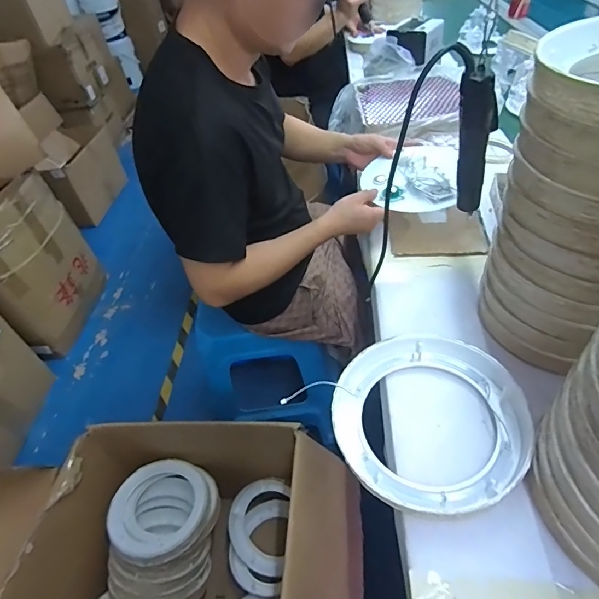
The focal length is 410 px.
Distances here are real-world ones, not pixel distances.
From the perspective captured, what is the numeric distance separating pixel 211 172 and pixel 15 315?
1.339 metres

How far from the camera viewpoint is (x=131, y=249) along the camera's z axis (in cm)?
225.1

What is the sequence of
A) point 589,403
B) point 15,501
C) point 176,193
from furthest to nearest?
point 15,501 → point 176,193 → point 589,403

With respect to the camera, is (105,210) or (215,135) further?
(105,210)

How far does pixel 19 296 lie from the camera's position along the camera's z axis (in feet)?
4.975

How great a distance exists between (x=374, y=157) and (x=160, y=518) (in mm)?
1028

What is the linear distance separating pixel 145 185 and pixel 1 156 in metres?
1.076

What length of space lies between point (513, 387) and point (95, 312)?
6.152 feet

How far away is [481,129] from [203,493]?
931 millimetres

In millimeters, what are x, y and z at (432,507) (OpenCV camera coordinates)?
(134, 209, 420)

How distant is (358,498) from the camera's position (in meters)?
0.885

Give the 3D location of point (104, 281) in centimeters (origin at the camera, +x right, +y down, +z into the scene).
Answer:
(-95.4, -9.1, 204.8)

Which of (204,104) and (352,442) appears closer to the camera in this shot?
(352,442)

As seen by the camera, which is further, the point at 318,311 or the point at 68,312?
the point at 68,312

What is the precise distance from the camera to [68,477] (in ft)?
2.896

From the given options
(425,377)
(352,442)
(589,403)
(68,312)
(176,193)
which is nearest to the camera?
(589,403)

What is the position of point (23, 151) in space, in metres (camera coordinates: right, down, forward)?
(-0.960, -0.515, 1.444)

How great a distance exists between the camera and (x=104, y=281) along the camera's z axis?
204.8 centimetres

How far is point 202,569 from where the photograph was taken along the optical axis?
0.991 metres

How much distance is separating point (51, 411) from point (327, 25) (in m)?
1.682

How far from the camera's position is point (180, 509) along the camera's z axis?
1.050 metres

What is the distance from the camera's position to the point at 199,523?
929mm

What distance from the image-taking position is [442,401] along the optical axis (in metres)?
0.519
